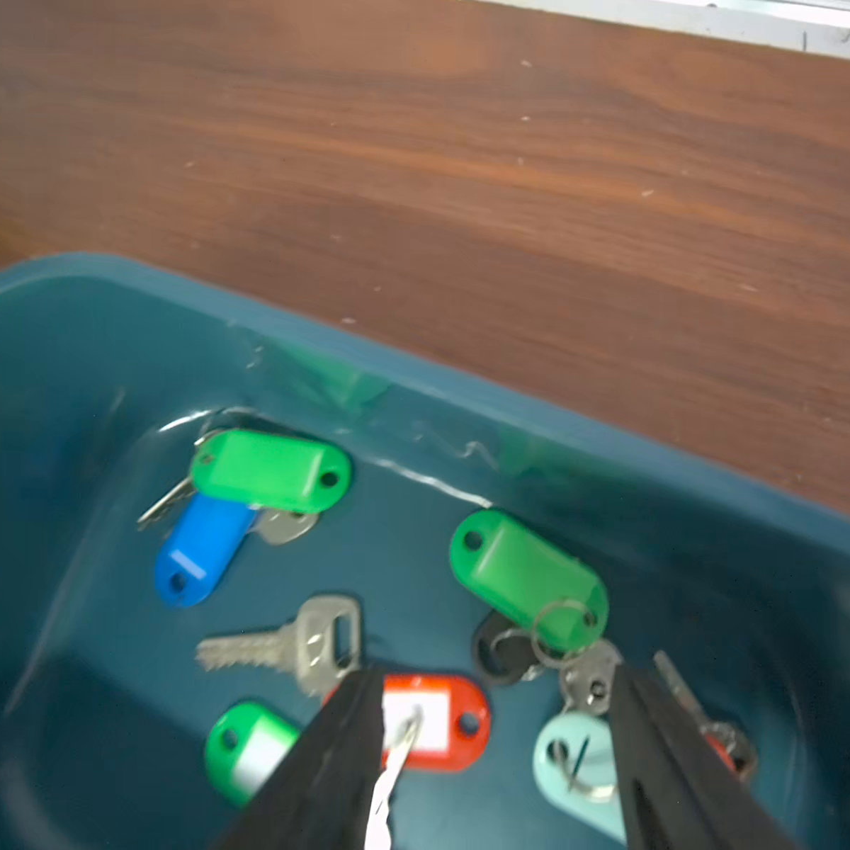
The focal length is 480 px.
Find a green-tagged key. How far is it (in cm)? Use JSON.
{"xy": [514, 571], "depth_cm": 14.0}
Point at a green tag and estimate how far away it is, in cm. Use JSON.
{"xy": [250, 741], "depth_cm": 14.1}
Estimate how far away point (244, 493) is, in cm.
15.1
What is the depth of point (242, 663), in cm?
15.0
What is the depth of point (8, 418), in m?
0.130
